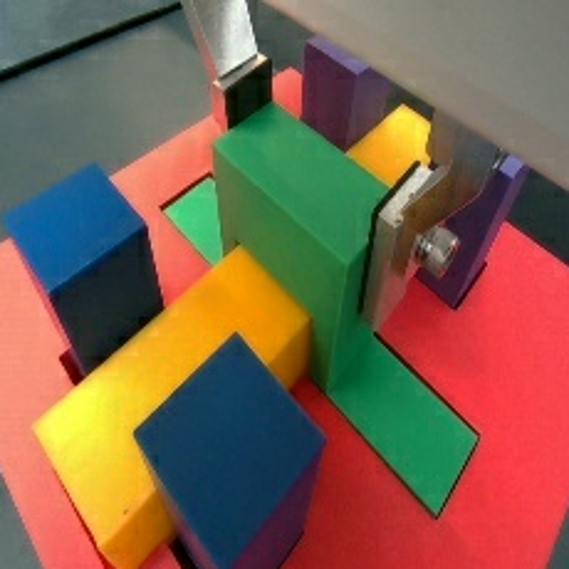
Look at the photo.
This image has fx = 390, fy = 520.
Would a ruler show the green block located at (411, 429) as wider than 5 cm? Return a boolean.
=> False
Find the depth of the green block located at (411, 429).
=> 5.7 in.
